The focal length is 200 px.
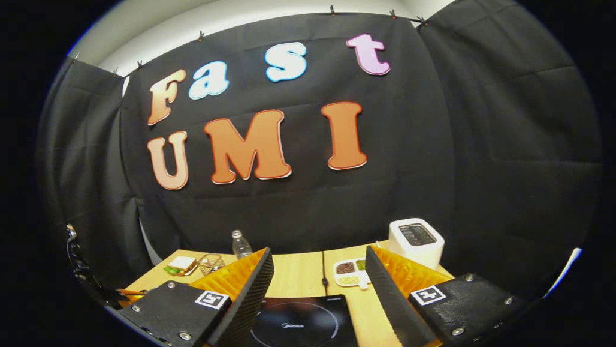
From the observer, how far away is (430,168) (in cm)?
71.5

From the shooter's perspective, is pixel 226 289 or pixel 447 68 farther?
pixel 447 68

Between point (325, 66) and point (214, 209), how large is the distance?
0.839 meters

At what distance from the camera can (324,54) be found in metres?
0.675

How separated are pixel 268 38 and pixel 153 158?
858 millimetres

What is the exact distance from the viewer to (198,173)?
744 millimetres

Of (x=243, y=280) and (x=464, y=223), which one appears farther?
(x=464, y=223)

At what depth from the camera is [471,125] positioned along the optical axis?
587mm

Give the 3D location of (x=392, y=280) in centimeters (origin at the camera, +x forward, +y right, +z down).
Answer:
(8.5, 4.7, 7.0)

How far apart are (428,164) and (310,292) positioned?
721 mm

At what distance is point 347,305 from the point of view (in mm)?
353

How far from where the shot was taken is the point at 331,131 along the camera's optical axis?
0.712 m

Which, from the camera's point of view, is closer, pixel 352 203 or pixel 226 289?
pixel 226 289

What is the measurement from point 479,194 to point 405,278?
865 mm

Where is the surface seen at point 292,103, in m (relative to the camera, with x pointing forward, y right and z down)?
(0.703, -0.064, -0.308)

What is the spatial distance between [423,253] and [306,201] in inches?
19.07

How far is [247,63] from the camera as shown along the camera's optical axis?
2.257 ft

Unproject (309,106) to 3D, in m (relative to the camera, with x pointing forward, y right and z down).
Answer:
(0.703, 0.004, -0.293)

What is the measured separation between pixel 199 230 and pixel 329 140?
0.754 m

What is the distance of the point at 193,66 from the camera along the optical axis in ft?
2.250

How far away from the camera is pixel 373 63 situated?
2.203 ft
